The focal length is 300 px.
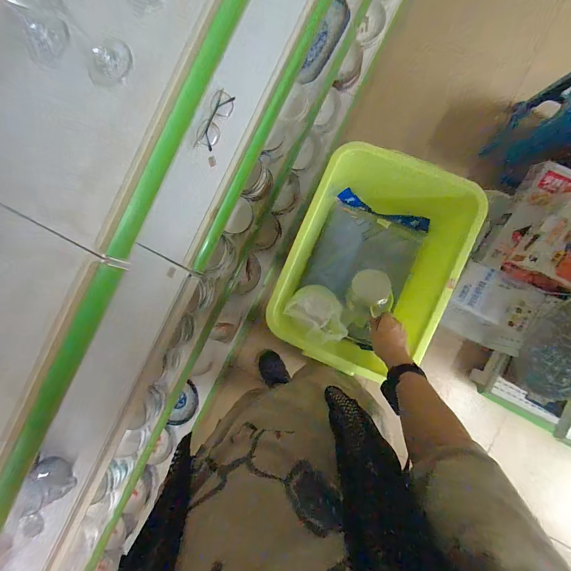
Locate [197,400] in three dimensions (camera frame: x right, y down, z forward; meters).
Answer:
(-0.388, 0.507, 1.335)

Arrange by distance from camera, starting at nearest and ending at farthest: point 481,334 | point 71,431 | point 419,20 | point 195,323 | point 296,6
1. point 296,6
2. point 71,431
3. point 195,323
4. point 481,334
5. point 419,20

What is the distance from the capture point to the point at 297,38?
0.662 metres

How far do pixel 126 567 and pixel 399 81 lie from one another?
189.1cm

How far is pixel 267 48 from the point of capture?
2.188 feet

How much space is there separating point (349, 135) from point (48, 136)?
1447 millimetres

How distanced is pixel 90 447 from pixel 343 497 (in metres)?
0.678

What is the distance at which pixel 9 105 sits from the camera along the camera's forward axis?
1.806ft

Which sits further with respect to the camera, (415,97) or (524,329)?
(415,97)

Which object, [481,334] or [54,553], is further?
[481,334]

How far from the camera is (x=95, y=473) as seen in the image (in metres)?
0.715

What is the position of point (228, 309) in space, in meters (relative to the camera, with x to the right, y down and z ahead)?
(-0.237, 0.102, 1.264)

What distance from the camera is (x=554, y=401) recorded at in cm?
90.9

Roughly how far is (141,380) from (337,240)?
0.666 meters

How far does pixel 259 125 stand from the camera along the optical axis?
68.9 cm

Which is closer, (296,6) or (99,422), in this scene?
(296,6)

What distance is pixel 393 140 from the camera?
1.603m

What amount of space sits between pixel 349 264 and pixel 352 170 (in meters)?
0.281

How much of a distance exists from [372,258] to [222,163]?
0.511m

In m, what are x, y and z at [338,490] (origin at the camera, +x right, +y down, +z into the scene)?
(0.058, 0.222, 0.327)

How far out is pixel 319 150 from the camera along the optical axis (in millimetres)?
1264

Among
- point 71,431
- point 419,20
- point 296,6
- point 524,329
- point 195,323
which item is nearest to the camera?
point 296,6

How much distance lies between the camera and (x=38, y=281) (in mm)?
457
